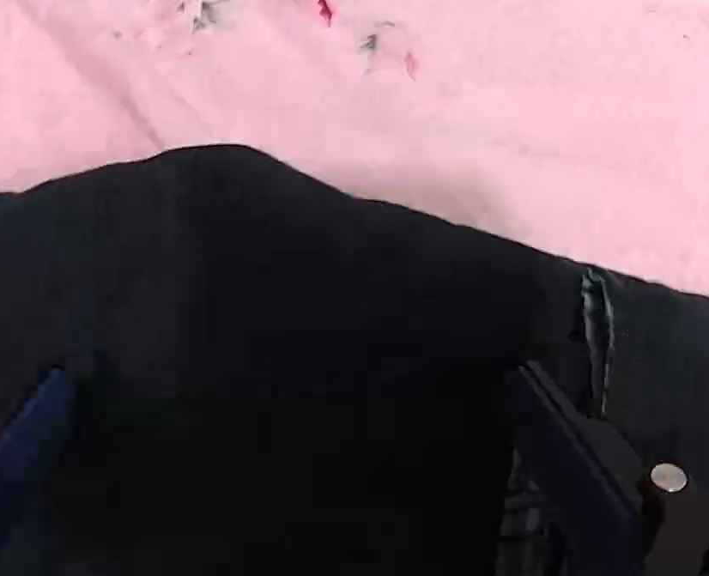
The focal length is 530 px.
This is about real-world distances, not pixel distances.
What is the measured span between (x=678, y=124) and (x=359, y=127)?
0.15 meters

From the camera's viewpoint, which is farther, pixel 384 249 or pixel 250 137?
pixel 250 137

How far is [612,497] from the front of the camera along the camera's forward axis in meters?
0.07

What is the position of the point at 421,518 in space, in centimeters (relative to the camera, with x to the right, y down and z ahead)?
(1.6, 5.3, 11.3)

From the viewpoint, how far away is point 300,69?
0.611 ft

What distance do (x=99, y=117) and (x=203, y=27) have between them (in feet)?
0.19

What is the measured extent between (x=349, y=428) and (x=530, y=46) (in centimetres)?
18.0

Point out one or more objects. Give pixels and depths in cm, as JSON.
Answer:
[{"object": "pink bed", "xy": [372, 57], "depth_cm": 19.1}, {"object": "dark pants", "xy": [148, 324], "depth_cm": 12.0}]

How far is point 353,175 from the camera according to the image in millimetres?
175

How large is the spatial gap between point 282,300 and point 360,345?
0.069 ft

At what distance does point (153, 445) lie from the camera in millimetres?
113

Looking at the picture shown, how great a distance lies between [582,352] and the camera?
12.6cm

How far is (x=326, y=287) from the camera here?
0.413 feet

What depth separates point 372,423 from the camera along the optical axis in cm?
11.8

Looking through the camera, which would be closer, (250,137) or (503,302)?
(503,302)

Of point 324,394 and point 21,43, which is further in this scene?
point 21,43

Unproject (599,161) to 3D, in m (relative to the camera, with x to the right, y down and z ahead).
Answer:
(0.099, -0.047, 0.191)

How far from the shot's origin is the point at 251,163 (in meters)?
0.14
